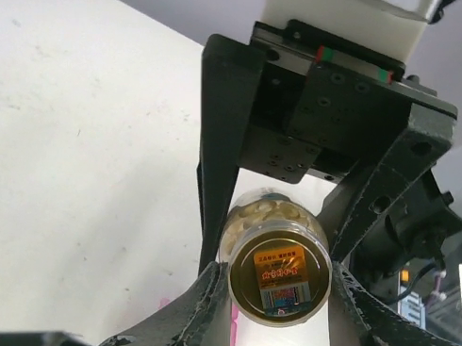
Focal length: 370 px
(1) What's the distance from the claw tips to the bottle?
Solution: The Euclidean distance from the gripper fingertips to the bottle is 20 mm.
